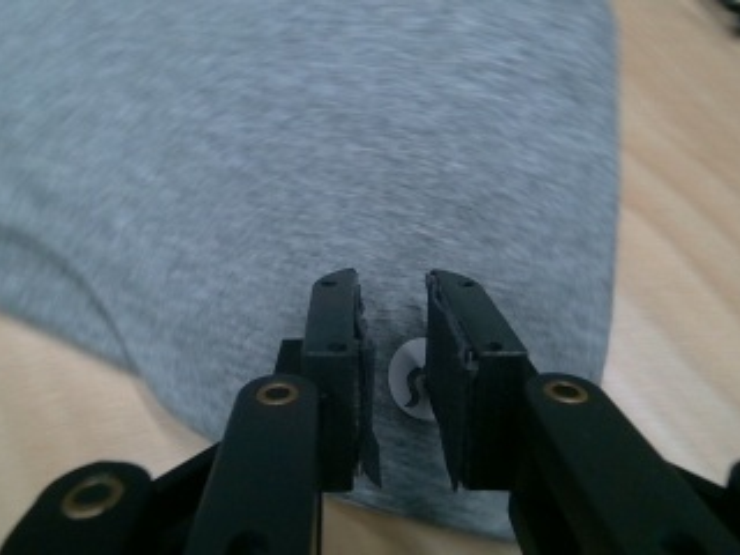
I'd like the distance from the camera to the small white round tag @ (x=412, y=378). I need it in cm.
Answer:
roughly 9.5 cm
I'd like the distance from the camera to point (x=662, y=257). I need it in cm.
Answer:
roughly 12.9 cm
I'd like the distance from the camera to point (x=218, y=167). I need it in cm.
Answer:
roughly 11.5 cm
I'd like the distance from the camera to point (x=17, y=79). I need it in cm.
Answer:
roughly 13.6 cm
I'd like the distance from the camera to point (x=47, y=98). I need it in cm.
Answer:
roughly 13.4 cm
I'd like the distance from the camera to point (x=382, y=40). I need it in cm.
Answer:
roughly 14.2 cm
